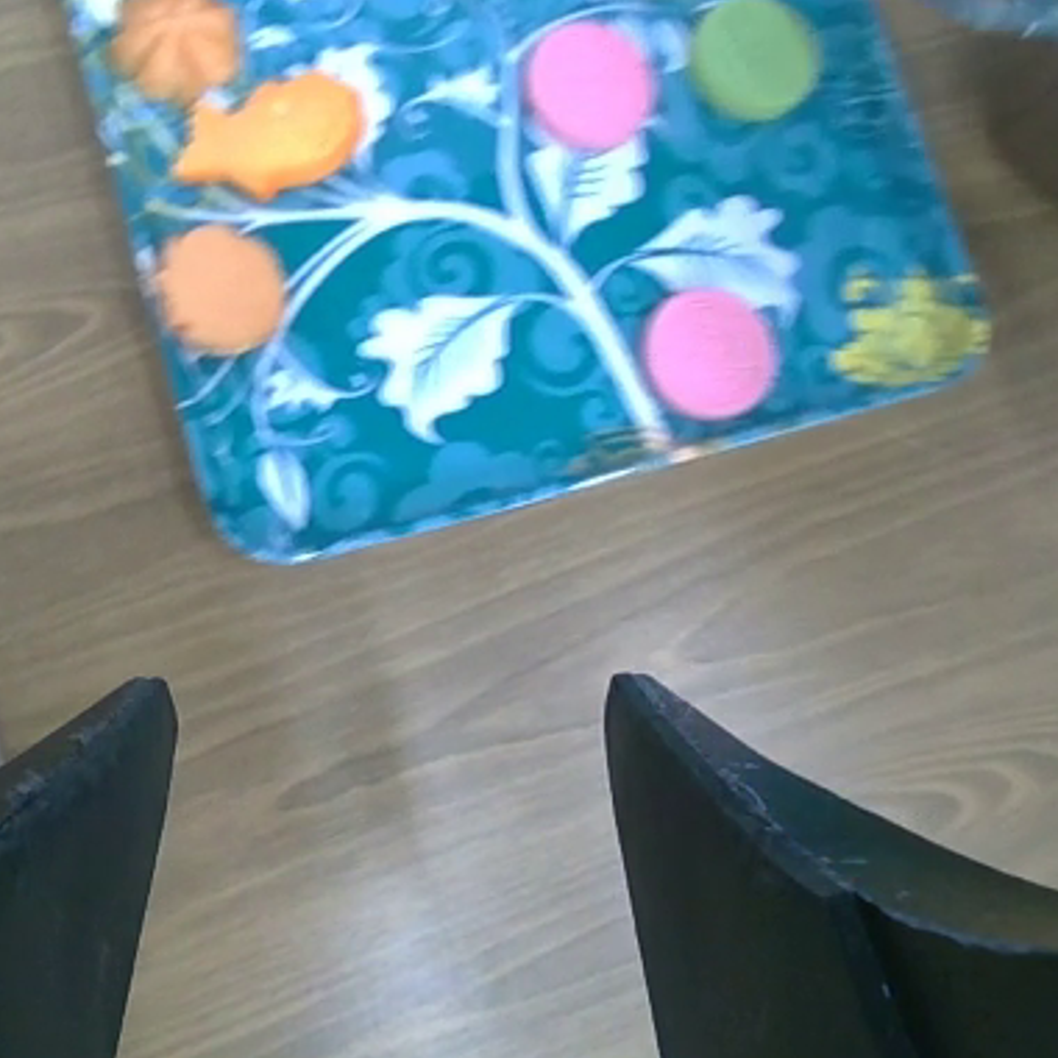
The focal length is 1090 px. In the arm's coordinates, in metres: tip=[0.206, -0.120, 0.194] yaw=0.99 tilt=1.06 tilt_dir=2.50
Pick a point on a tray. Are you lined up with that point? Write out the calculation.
Tray: pixel (547, 293)
Spot straight below the gripper: (326, 738)
Error right in the image ≈ 0.071 m
Error up in the image ≈ 0.142 m
Image right, in the arm's axes = (cos(yaw), sin(yaw)) = (cos(0.99), sin(0.99)) = (0.549, 0.836)
Image up, in the arm's axes = (-sin(yaw), cos(yaw)) = (-0.836, 0.549)
Move = error right × image right + error up × image up = 0.071 × (0.549, 0.836) + 0.142 × (-0.836, 0.549) = (-0.080, 0.137) m
New position = tip + move = (0.206, -0.120) + (-0.080, 0.137) = (0.126, 0.017) m
Distance to move = √((-0.080)² + 0.137²) = 0.159 m
Lined up (within 0.02 m)? 0.159 ≥ 0.02, so no
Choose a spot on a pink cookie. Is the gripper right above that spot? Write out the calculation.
Pink cookie: pixel (591, 79)
Spot straight below the gripper: (326, 738)
Error right in the image ≈ 0.087 m
Error up in the image ≈ 0.219 m
Image right, in the arm's axes = (cos(yaw), sin(yaw)) = (cos(0.99), sin(0.99)) = (0.549, 0.836)
Image up, in the arm's axes = (-sin(yaw), cos(yaw)) = (-0.836, 0.549)
Move = error right × image right + error up × image up = 0.087 × (0.549, 0.836) + 0.219 × (-0.836, 0.549) = (-0.135, 0.193) m
New position = tip + move = (0.206, -0.120) + (-0.135, 0.193) = (0.071, 0.073) m
Distance to move = √((-0.135)² + 0.193²) = 0.236 m
Lined up (within 0.02 m)? 0.236 ≥ 0.02, so no
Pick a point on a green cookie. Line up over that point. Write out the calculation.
Green cookie: pixel (758, 62)
Spot straight below the gripper: (326, 738)
Error right in the image ≈ 0.146 m
Error up in the image ≈ 0.228 m
Image right, in the arm's axes = (cos(yaw), sin(yaw)) = (cos(0.99), sin(0.99)) = (0.549, 0.836)
Image up, in the arm's axes = (-sin(yaw), cos(yaw)) = (-0.836, 0.549)
Move = error right × image right + error up × image up = 0.146 × (0.549, 0.836) + 0.228 × (-0.836, 0.549) = (-0.110, 0.247) m
New position = tip + move = (0.206, -0.120) + (-0.110, 0.247) = (0.096, 0.127) m
Distance to move = √((-0.110)² + 0.247²) = 0.270 m
Lined up before the move (within 0.02 m)? 0.270 ≥ 0.02, so no
